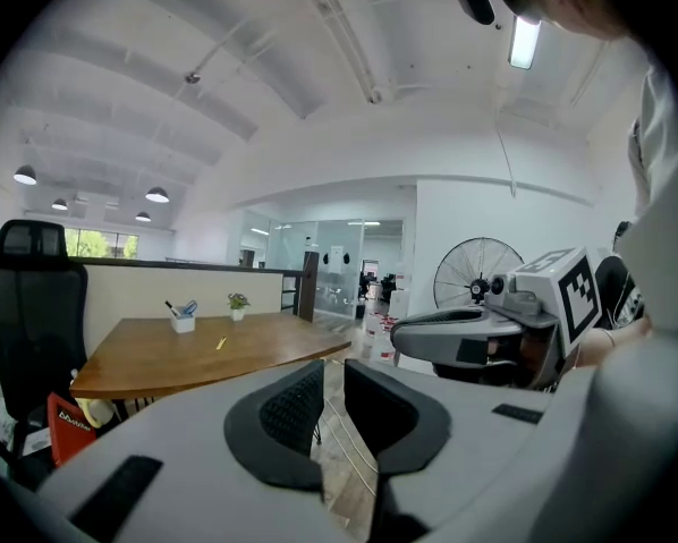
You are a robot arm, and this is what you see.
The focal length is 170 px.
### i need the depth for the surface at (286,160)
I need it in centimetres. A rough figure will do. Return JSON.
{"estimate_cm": 237}

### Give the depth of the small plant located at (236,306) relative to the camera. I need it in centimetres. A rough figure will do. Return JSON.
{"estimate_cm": 81}

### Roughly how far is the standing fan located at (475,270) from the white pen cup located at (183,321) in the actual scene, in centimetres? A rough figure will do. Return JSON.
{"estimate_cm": 186}

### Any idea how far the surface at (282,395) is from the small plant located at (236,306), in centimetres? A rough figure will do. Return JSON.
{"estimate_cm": 91}

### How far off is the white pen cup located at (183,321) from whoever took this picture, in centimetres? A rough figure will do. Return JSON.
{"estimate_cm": 55}

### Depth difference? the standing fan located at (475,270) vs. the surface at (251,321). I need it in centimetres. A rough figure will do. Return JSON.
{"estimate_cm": 30}

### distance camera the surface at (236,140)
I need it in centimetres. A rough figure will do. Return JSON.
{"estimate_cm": 283}

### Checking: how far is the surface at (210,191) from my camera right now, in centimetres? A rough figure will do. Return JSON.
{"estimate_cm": 341}

